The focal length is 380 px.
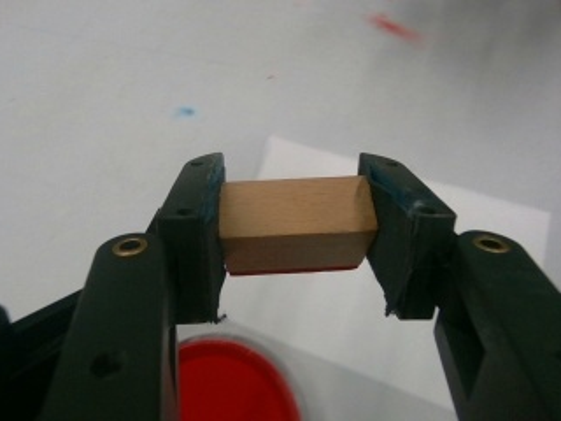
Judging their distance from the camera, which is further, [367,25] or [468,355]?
[367,25]

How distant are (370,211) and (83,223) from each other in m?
0.182

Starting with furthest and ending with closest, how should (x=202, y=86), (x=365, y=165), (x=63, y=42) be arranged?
(x=63, y=42)
(x=202, y=86)
(x=365, y=165)

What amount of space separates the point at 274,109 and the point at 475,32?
0.144 m

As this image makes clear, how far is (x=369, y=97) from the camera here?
0.235 m

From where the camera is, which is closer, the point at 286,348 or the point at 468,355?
the point at 468,355

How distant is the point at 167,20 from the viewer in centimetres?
28.4

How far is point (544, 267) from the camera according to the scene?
182mm

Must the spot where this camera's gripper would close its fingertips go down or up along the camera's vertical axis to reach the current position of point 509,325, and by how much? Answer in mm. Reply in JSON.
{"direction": "down", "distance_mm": 21}

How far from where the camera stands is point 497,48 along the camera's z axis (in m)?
0.244

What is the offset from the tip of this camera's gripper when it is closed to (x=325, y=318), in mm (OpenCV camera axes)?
(19, 55, 71)

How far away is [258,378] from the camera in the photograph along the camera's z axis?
0.158m

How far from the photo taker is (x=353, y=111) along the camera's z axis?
0.759 ft

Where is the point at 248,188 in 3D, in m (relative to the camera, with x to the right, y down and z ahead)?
(-0.007, -0.005, 0.087)

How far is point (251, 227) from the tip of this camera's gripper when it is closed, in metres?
0.028

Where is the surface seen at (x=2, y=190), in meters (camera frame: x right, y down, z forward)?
(-0.170, -0.012, 0.227)

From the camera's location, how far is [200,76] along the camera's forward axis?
0.838ft

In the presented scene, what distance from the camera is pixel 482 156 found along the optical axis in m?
0.210

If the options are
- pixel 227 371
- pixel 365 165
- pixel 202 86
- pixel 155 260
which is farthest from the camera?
pixel 202 86

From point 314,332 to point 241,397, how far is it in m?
0.043

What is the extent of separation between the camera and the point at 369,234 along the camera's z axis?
85 mm

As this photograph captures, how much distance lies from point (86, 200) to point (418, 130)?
0.197m

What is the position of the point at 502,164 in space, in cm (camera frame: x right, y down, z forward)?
(12.0, -2.5, 20.8)

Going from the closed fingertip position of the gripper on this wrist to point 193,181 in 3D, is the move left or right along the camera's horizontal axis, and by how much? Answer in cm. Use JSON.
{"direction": "left", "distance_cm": 2.1}

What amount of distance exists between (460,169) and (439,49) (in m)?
0.091

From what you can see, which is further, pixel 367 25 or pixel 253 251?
pixel 367 25

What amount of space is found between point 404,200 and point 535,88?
0.211 metres
